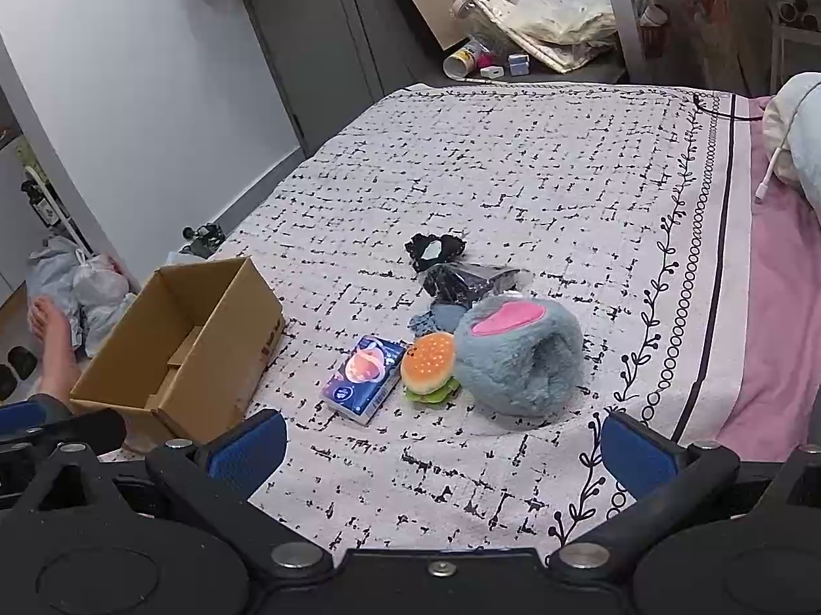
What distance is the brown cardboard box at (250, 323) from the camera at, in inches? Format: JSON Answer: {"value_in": 17.9}
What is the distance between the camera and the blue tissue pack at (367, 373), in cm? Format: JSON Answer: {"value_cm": 40.0}
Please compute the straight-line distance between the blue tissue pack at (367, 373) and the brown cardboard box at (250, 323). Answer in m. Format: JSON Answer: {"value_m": 0.141}
